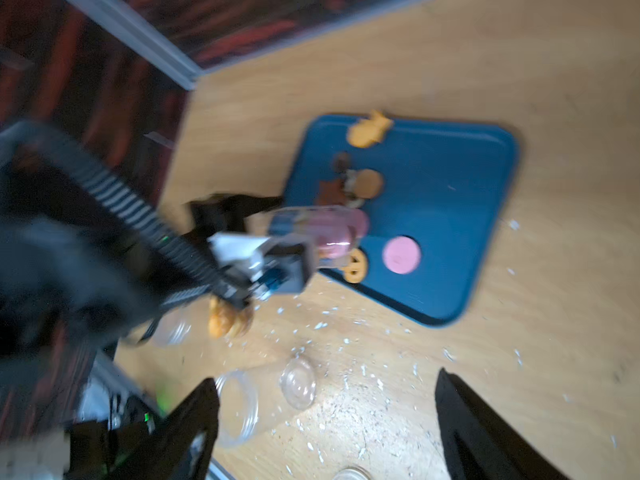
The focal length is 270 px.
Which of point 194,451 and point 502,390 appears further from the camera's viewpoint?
point 502,390

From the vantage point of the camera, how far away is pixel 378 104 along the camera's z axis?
39.6 cm

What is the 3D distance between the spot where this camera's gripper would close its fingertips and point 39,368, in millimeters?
209

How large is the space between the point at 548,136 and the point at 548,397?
0.777ft

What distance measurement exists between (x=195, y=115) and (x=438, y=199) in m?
0.646

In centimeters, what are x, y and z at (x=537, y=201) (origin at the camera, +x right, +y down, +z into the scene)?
(22.0, -3.7, 26.8)

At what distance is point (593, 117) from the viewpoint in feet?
0.846

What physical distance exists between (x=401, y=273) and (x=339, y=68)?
1.134ft

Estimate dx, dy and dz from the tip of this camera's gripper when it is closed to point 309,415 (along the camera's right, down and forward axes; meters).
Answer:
(-0.016, 0.165, 0.260)

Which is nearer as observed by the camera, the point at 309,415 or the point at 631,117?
the point at 631,117

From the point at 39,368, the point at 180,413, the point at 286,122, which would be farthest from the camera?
the point at 286,122

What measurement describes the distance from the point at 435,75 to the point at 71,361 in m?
0.937

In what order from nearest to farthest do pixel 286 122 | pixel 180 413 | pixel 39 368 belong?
pixel 180 413
pixel 39 368
pixel 286 122

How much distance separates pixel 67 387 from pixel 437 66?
3.229 feet

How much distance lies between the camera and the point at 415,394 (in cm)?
29.3

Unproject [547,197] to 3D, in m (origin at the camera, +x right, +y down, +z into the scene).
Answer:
(0.228, -0.040, 0.264)

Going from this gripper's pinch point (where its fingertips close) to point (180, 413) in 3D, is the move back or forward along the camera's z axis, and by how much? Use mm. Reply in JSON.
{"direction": "back", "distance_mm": 17}

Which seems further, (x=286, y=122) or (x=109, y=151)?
(x=109, y=151)

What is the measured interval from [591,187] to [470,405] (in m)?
0.286

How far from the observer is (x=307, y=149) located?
452 mm

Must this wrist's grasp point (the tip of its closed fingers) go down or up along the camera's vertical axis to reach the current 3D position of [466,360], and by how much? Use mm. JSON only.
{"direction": "down", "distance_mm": 65}

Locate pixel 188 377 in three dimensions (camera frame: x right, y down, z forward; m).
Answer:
(-0.242, 0.236, 0.499)

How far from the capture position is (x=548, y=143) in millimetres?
273

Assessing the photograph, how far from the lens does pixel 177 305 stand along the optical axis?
0.174 meters

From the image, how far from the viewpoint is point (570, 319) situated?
0.780 ft

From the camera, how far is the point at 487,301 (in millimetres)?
274

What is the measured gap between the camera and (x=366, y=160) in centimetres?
38.4
